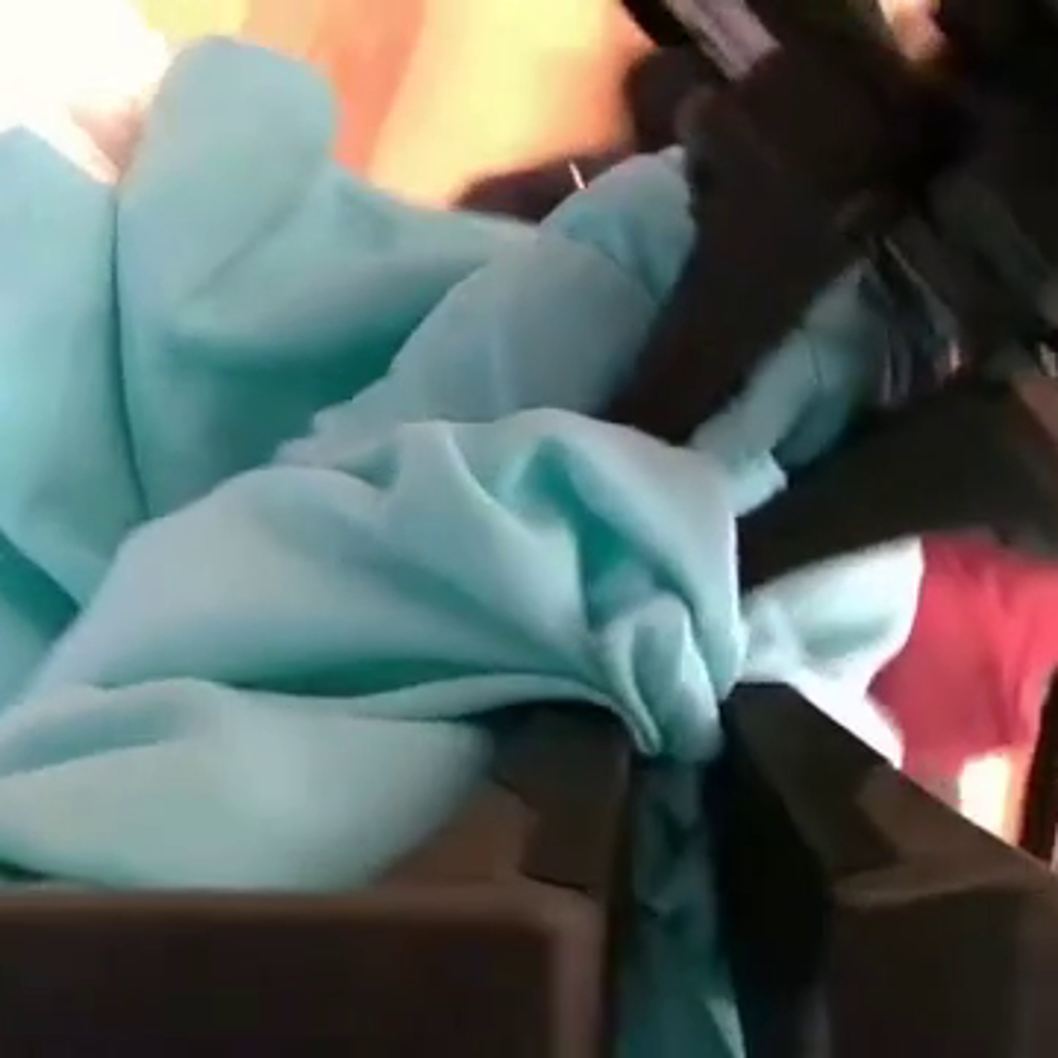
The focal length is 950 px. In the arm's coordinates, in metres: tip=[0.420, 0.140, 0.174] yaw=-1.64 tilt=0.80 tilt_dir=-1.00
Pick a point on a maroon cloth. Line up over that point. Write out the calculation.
Maroon cloth: at (1000, 618)
Spot straight below the gripper: (154, 647)
Offset right in the image ≈ 0.223 m
Offset up in the image ≈ 0.009 m
Image right, in the arm's axes = (cos(yaw), sin(yaw)) = (cos(-1.64), sin(-1.64)) = (-0.069, -0.998)
Image up, in the arm's axes = (-sin(yaw), cos(yaw)) = (0.998, -0.069)
Move = offset right * image right + offset up * image up = 0.223 * (-0.069, -0.998) + 0.009 * (0.998, -0.069) = (-0.006, -0.223) m
Goal = tip + move = (0.420, 0.140) + (-0.006, -0.223) = (0.414, -0.083) m
Length of the move = sqrt((-0.006)^2 + (-0.223)^2) = 0.223 m
Lined up before moving (within 0.02 m)? 0.223 >= 0.02, so no
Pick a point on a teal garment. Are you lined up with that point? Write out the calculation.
Teal garment: at (218, 383)
Spot straight below the gripper: (154, 647)
Offset right in the image ≈ -0.012 m, after correcting for the viewing angle (in raw pixels, the point is right of the landing spot)
Offset up in the image ≈ 0.054 m
Image right, in the arm's axes = (cos(yaw), sin(yaw)) = (cos(-1.64), sin(-1.64)) = (-0.069, -0.998)
Image up, in the arm's axes = (-sin(yaw), cos(yaw)) = (0.998, -0.069)
Move = offset right * image right + offset up * image up = -0.012 * (-0.069, -0.998) + 0.054 * (0.998, -0.069) = (0.055, 0.008) m
Goal = tip + move = (0.420, 0.140) + (0.055, 0.008) = (0.475, 0.148) m
Length of the move = sqrt(0.055^2 + 0.008^2) = 0.056 m
Lined up (within 0.02 m)? 0.056 >= 0.02, so no
